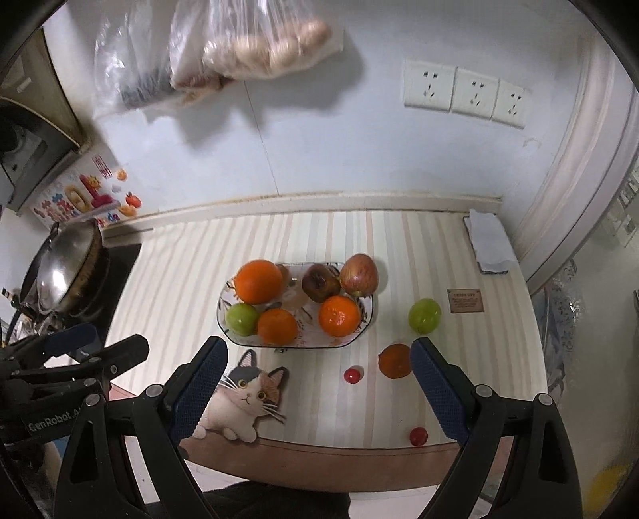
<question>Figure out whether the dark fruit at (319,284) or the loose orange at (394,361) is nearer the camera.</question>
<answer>the loose orange</answer>
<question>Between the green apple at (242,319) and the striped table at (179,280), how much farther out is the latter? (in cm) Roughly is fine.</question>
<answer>12 centimetres</answer>
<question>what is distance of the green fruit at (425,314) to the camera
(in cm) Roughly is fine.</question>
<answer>35 centimetres</answer>
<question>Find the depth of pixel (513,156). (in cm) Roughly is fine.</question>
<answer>35 centimetres</answer>
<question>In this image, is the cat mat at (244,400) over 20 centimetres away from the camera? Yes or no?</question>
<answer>yes</answer>
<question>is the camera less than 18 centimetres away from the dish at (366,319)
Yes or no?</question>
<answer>no</answer>
